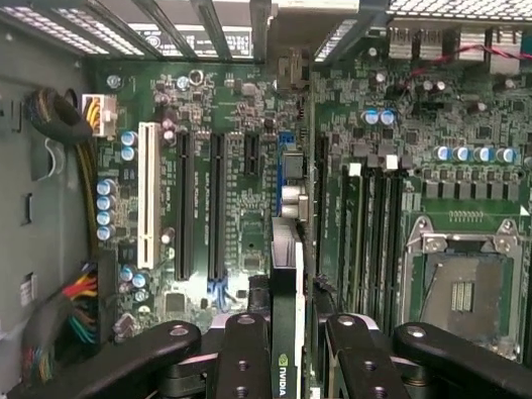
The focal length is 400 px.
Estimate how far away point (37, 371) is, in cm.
17.9
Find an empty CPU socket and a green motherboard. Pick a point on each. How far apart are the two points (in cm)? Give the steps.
Empty CPU socket: at (463, 293), depth ≈ 25.2 cm
Green motherboard: at (453, 172), depth ≈ 24.8 cm
Gap in the image plane ≈ 7.8 cm
Depth gap = 25.2 - 24.8 = 0.4 cm
Distance = sqrt(gap in the image plane^2 + depth gap^2) = sqrt(7.8^2 + 0.4^2) = 7.8 cm
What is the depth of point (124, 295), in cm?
24.5
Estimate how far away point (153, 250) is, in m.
0.233
